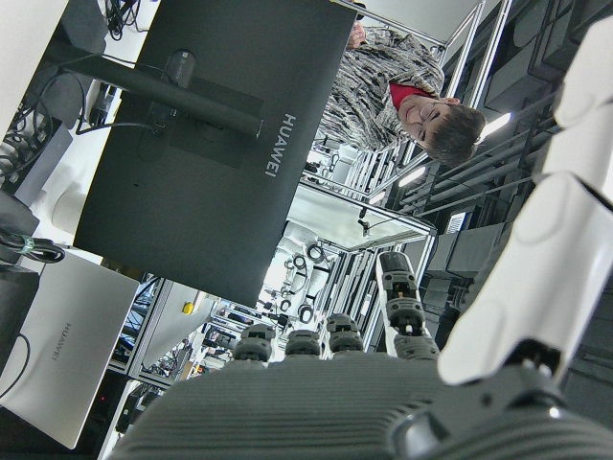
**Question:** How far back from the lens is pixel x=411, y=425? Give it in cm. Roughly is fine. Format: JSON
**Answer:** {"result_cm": 8}

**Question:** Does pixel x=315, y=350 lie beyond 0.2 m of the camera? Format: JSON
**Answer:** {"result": true}

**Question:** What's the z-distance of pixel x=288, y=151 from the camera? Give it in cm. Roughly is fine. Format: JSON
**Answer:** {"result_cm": 73}

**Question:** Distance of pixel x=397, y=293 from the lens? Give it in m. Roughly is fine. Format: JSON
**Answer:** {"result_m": 0.21}

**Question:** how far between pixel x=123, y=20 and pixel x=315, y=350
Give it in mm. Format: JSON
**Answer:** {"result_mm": 788}

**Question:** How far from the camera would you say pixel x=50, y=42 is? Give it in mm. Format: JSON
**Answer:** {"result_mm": 618}

